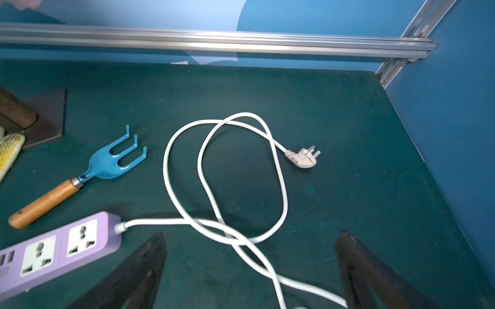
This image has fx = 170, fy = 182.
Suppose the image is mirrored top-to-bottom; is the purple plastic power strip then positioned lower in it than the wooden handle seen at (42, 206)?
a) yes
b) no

b

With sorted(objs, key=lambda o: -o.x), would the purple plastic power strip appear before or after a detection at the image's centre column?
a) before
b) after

b

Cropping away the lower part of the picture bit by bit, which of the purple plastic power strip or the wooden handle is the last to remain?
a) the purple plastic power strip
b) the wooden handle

b

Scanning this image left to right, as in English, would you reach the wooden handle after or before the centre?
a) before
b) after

a

